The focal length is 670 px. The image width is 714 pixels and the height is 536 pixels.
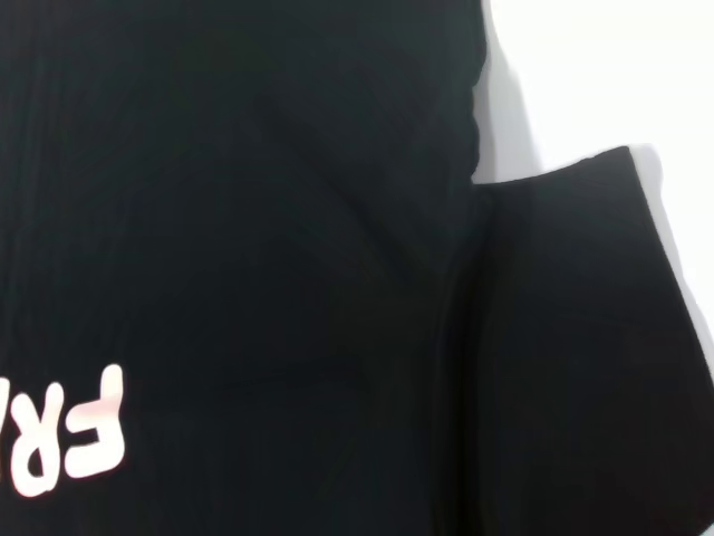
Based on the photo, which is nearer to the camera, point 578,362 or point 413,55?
point 578,362

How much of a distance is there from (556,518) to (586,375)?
1.78 inches

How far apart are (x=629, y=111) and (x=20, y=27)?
1.307 feet

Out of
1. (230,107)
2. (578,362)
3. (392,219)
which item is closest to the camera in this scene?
(578,362)

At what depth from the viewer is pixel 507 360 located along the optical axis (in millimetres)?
232

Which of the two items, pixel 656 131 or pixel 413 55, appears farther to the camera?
pixel 413 55

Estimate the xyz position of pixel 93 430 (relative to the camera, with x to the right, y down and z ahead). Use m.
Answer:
(-0.123, 0.073, 0.310)

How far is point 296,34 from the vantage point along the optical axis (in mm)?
328

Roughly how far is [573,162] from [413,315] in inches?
3.16

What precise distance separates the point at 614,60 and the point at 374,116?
0.097 meters

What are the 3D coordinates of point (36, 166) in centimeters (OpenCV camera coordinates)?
(-18.9, -6.0, 39.4)

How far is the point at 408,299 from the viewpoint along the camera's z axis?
0.254 metres

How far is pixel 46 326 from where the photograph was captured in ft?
1.139

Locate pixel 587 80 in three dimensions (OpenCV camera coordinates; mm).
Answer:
(83, -70, 253)

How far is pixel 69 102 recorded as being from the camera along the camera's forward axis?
0.398 metres

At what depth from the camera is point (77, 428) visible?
1.034 feet

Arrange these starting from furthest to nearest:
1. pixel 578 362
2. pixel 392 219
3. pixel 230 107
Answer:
pixel 230 107 → pixel 392 219 → pixel 578 362

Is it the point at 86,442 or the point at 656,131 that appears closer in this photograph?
the point at 656,131

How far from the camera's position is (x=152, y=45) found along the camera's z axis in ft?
1.242

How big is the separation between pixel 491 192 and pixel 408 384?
0.254 feet

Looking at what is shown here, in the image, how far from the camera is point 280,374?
0.892 ft

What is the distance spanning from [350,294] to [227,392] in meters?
0.068

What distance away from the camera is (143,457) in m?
0.292
